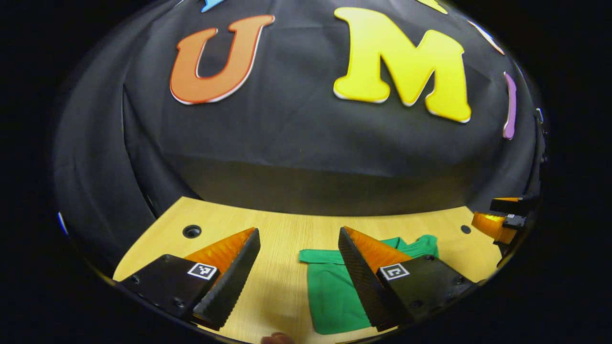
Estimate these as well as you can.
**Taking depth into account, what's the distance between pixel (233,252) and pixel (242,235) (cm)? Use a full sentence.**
Measured in 3D, the distance from pixel (233,252) to pixel (242,235) is 3.7 centimeters.

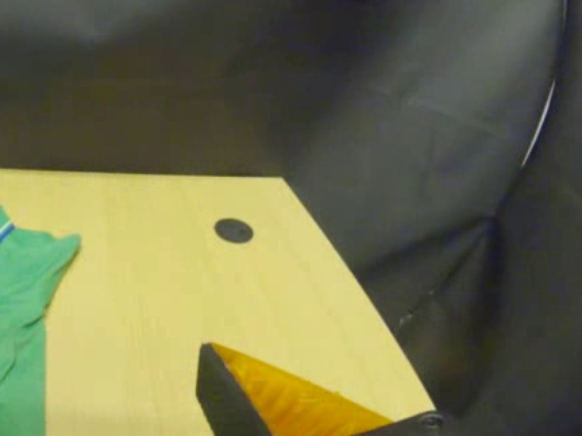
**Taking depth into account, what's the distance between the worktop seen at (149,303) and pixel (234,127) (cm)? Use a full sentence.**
Measured in 3D, the distance from the worktop seen at (149,303) to pixel (234,127) is 31.3 centimeters.

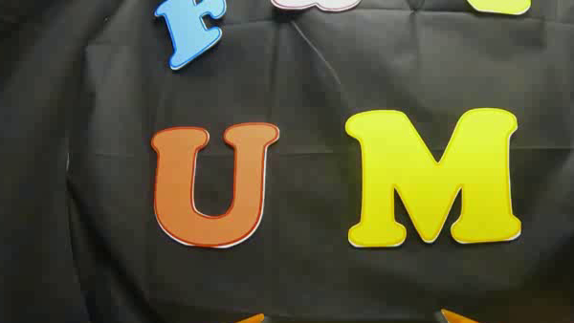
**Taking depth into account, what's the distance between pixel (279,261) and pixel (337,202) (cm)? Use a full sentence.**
Measured in 3D, the distance from pixel (279,261) to pixel (337,202) is 17.7 centimeters.

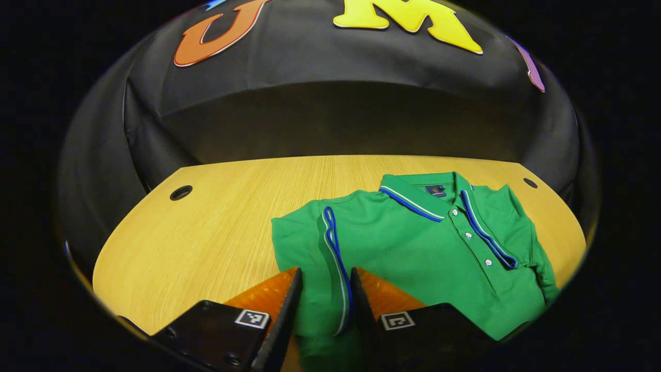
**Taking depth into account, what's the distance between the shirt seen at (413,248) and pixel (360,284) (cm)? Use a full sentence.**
Measured in 3D, the distance from the shirt seen at (413,248) to pixel (360,284) is 7.9 centimeters.

